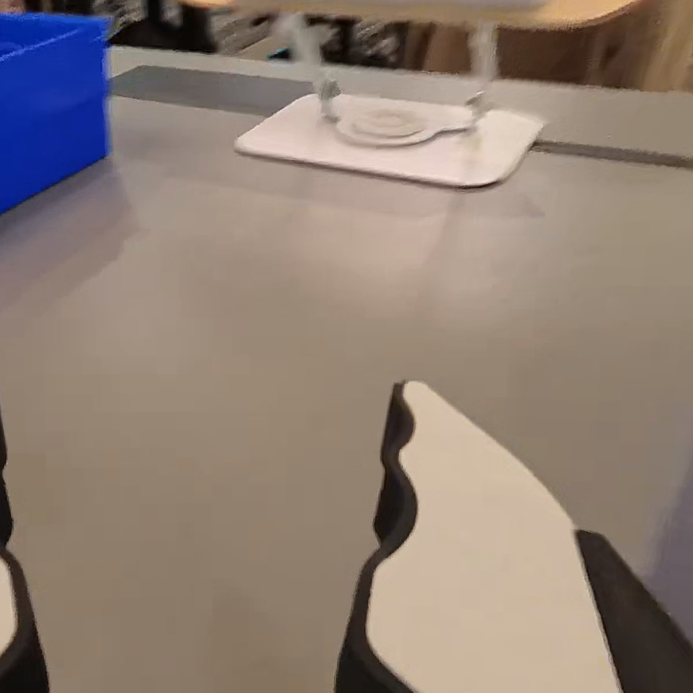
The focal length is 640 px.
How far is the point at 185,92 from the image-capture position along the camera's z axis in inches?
28.11

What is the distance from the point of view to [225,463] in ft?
0.90

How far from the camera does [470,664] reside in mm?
71

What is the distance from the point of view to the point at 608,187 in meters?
0.53

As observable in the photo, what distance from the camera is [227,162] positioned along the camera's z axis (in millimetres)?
560

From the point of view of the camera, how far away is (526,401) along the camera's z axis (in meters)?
0.33

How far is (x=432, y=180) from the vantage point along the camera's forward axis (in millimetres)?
529

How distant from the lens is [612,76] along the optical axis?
65.77 inches

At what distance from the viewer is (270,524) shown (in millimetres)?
250
